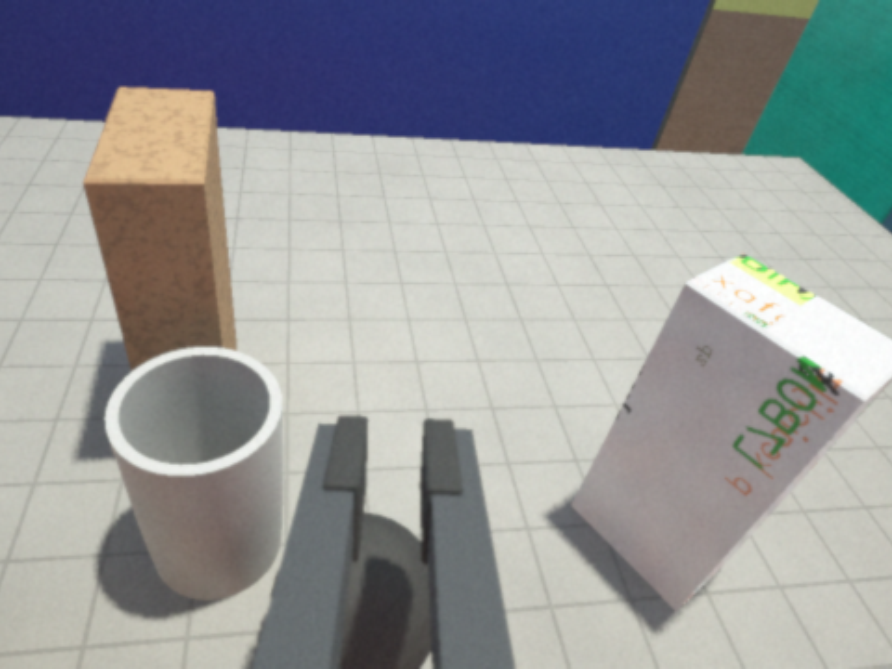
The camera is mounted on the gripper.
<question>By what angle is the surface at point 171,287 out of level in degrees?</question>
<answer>90 degrees</answer>
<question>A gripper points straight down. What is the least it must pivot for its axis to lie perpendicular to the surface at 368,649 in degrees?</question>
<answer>51 degrees</answer>
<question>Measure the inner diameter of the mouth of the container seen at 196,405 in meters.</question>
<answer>0.034 m</answer>
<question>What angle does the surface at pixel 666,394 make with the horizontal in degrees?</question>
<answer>90 degrees</answer>
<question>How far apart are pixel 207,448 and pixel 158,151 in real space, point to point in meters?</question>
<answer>0.084 m</answer>
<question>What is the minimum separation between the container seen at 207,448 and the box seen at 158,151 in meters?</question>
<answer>0.013 m</answer>
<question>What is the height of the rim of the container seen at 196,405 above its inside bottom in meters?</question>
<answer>0.058 m</answer>
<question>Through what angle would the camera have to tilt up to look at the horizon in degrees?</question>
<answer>41 degrees</answer>
